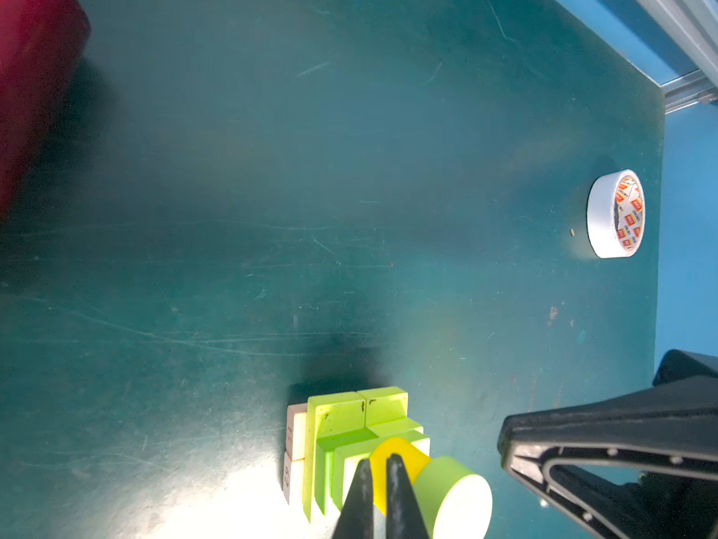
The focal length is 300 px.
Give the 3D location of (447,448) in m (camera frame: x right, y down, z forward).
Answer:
(0.073, 0.137, 0.233)

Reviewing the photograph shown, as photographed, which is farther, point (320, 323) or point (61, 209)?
point (320, 323)

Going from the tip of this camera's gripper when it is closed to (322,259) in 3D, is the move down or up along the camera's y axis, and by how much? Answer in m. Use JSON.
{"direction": "up", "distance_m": 0.062}

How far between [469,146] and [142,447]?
11.01 inches

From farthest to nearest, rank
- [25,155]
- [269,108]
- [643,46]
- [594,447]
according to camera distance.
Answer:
[643,46], [269,108], [25,155], [594,447]

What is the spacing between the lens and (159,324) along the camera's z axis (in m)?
0.151

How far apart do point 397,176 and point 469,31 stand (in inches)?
5.45

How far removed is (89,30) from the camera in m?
0.145

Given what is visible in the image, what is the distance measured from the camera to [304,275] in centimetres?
18.3

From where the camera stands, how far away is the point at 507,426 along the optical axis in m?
0.107

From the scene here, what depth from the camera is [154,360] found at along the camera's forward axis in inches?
5.88

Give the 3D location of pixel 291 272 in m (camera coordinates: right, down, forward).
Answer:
(-0.038, 0.003, 0.180)

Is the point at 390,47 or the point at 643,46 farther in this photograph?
the point at 643,46

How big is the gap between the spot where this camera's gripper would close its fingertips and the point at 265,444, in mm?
106

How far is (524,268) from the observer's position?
28.1 cm

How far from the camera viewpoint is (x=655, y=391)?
0.337 ft

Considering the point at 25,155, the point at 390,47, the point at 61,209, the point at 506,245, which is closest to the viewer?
the point at 25,155

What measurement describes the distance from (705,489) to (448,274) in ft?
0.550

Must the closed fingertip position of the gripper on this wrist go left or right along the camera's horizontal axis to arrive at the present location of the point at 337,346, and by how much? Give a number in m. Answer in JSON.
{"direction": "left", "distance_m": 0.019}

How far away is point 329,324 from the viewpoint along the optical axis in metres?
0.190

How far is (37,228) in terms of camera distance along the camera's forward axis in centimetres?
13.4

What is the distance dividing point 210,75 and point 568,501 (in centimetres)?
23.7

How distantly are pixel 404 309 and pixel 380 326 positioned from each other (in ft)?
0.075

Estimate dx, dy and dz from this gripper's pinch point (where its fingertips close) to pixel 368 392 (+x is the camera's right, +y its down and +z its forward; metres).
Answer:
(0.000, 0.012, 0.086)

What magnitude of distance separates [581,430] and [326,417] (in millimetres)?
114

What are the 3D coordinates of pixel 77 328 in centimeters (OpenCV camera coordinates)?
(-12.0, 2.4, 13.8)

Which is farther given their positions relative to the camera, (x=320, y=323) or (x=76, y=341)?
(x=320, y=323)
